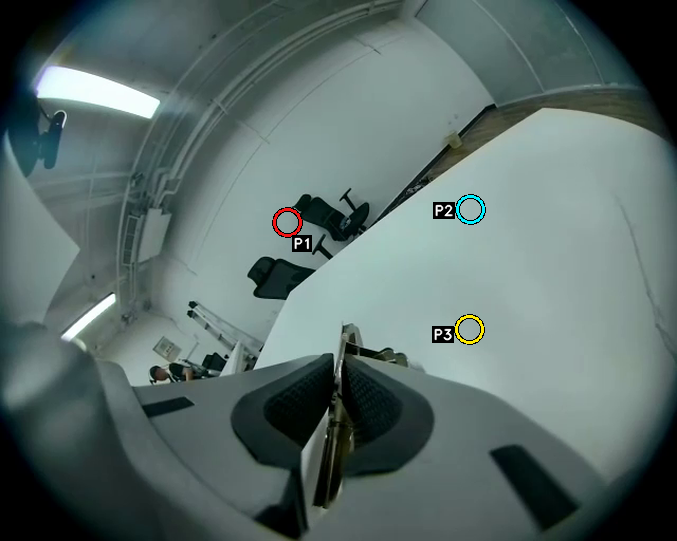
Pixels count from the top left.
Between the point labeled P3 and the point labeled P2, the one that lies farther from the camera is the point labeled P2.
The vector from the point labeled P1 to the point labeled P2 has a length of 2.4 m.
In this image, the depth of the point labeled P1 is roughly 2.2 m.
